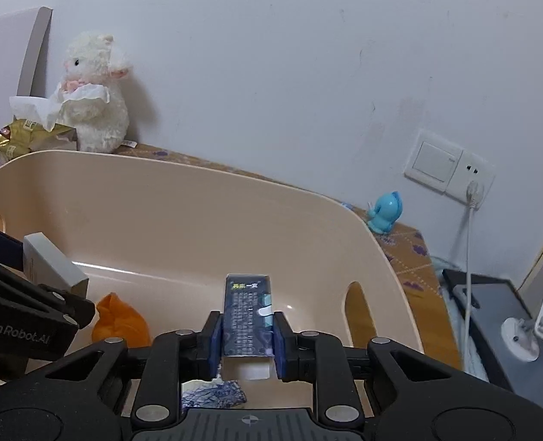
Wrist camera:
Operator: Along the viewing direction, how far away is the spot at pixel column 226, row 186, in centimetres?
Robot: It's about 26 cm away.
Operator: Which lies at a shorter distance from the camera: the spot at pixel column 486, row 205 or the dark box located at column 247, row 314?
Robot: The dark box located at column 247, row 314.
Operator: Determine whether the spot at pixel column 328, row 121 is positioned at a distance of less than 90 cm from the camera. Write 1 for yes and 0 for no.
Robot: 1
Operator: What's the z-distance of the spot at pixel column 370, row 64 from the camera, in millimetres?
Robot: Depth: 460 mm.
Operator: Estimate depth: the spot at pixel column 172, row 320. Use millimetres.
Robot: Somewhere near 256 mm.
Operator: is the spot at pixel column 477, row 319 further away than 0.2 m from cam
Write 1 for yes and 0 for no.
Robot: 1
